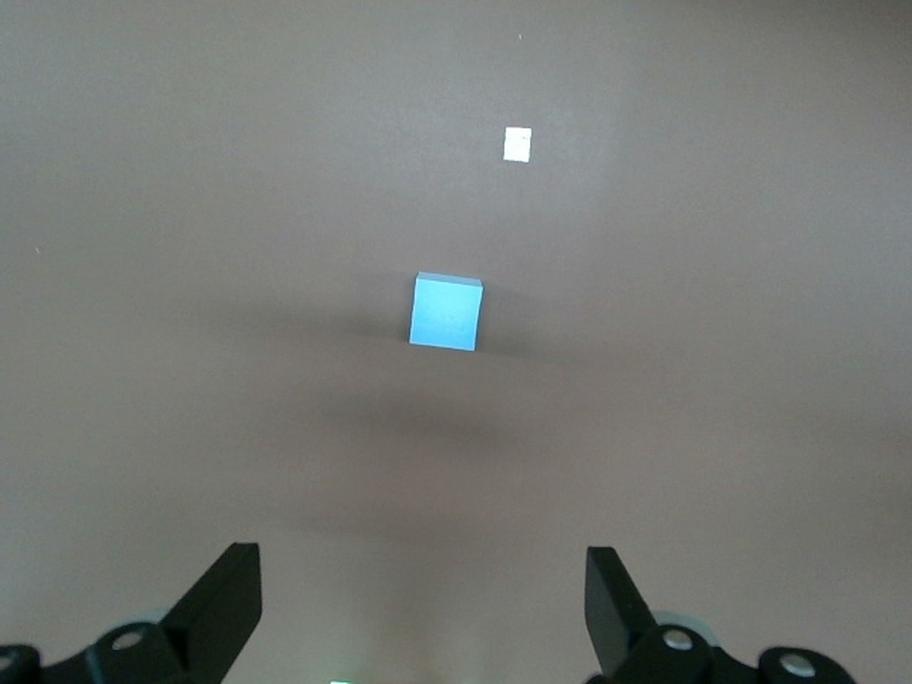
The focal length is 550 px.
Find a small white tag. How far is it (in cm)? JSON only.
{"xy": [517, 138], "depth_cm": 51.6}
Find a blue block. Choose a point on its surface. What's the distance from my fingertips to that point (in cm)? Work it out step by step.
Where the fingertips would meet: pixel (425, 557), depth ≈ 16.4 cm
Blue block: pixel (448, 299), depth ≈ 51.9 cm
Ahead = object depth − fingertip depth = 51.9 − 16.4 = 35.5 cm
Right of the fingertips ≈ -0.1 cm
Down from the fingertips ≈ -10.7 cm
Distance = √(ahead² + right² + down²) = √(35.5² + (-0.1)² + (-10.7)²) = 37.1 cm
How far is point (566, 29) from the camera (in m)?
0.492
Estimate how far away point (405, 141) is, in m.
0.515
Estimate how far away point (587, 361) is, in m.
0.574
